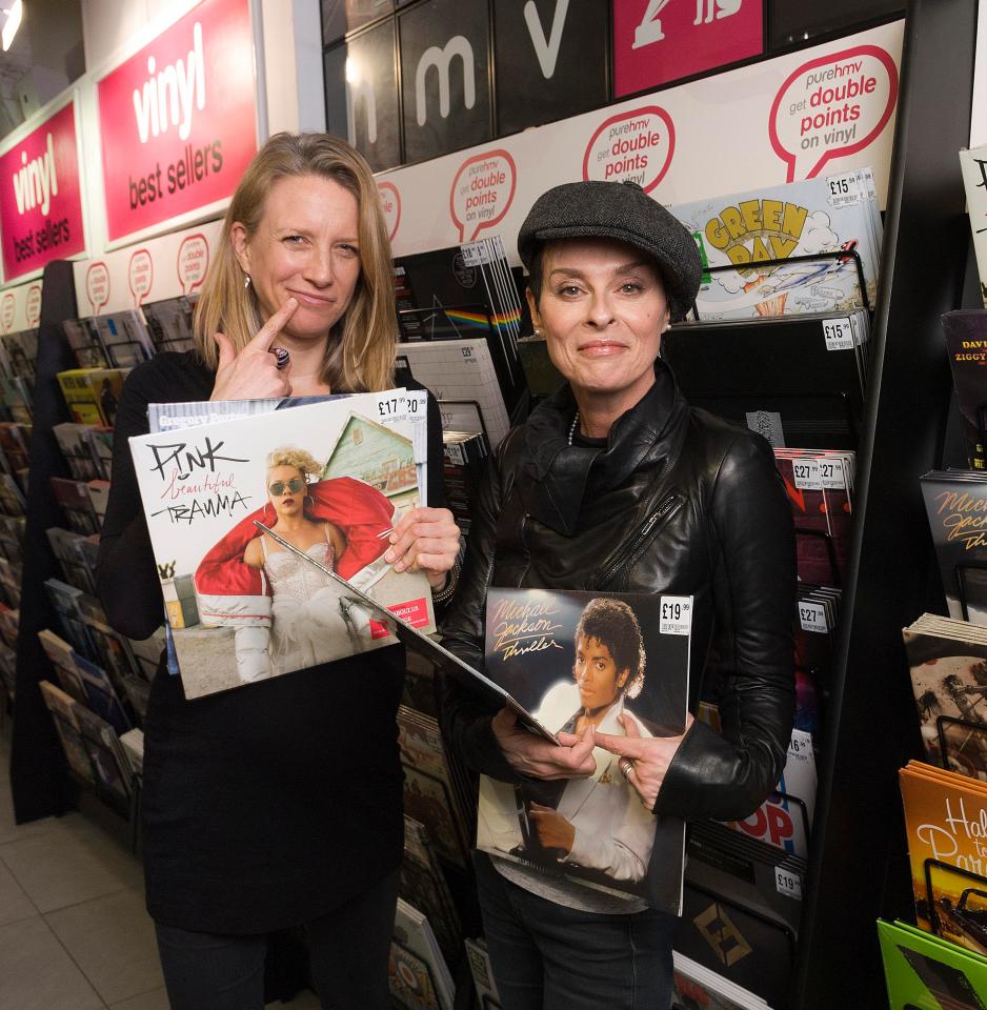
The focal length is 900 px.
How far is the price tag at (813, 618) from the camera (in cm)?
136.2
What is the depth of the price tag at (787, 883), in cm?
146.4
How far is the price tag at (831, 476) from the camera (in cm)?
131.2
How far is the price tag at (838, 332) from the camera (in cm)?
127.6
